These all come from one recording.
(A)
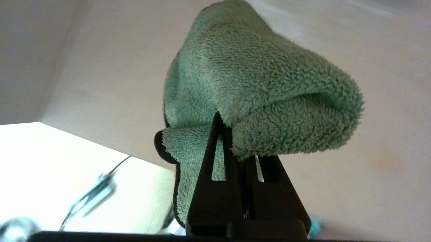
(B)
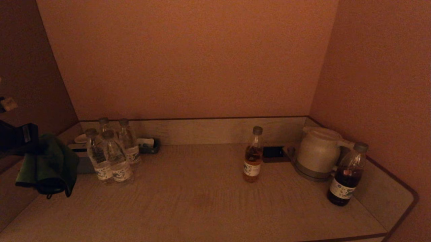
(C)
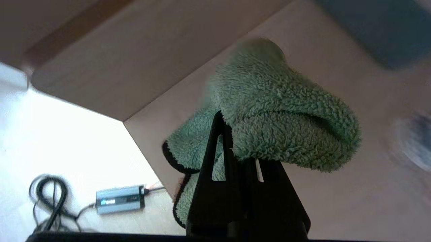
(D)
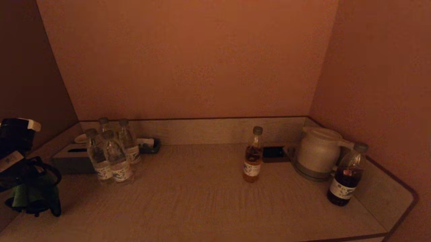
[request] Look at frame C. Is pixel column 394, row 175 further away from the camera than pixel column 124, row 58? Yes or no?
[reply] Yes.
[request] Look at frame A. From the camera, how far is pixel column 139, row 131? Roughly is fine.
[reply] Approximately 35 centimetres.
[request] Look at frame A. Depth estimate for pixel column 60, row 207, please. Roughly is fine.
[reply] Approximately 36 centimetres.
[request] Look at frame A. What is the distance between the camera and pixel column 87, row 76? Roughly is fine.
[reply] Approximately 33 centimetres.
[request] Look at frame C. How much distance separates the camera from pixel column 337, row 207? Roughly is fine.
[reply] Approximately 26 centimetres.
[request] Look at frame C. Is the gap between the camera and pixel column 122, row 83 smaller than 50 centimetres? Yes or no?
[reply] Yes.
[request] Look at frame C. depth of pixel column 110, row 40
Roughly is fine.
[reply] Approximately 19 centimetres.
